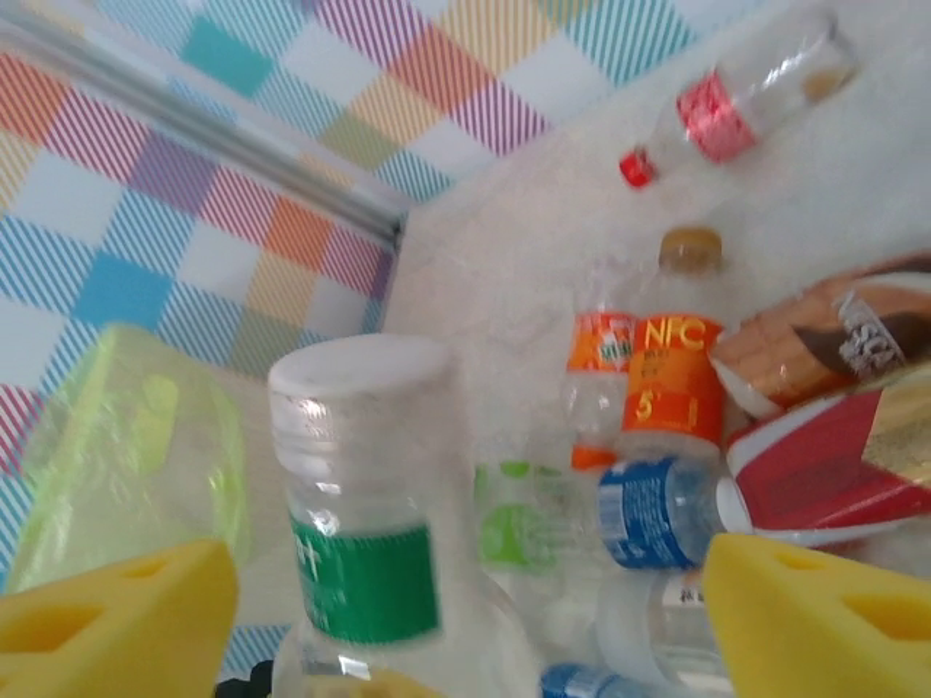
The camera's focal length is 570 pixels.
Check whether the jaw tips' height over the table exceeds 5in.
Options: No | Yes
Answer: Yes
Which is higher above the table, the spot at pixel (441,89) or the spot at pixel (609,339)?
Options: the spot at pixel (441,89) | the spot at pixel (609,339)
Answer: the spot at pixel (441,89)
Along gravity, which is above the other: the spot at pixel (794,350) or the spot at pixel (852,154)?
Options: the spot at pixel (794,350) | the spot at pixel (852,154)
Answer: the spot at pixel (794,350)
